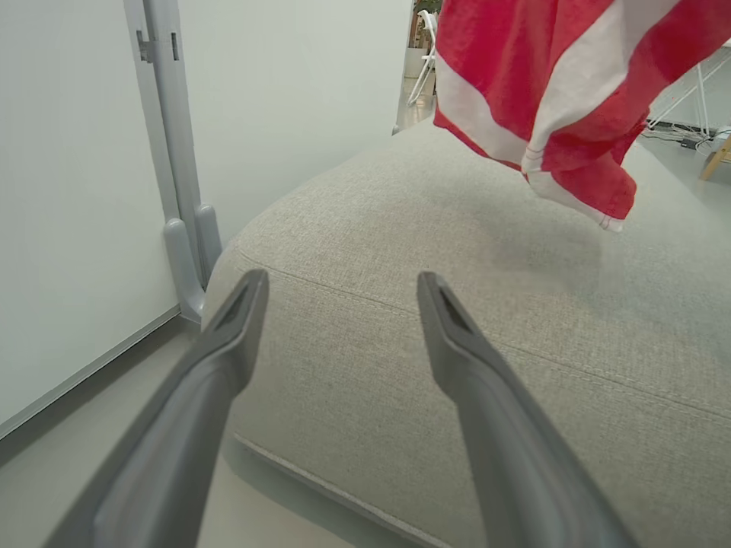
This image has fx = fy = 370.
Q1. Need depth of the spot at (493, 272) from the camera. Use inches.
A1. approx. 11.9 inches

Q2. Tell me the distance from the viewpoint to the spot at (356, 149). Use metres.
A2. approx. 1.142 metres

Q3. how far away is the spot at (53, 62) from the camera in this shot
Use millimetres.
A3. approx. 351 millimetres

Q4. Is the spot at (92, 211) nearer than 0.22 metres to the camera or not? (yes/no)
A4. no

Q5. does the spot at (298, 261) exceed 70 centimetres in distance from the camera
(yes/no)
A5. no

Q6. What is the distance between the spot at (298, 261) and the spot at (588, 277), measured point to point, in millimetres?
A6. approx. 231 millimetres

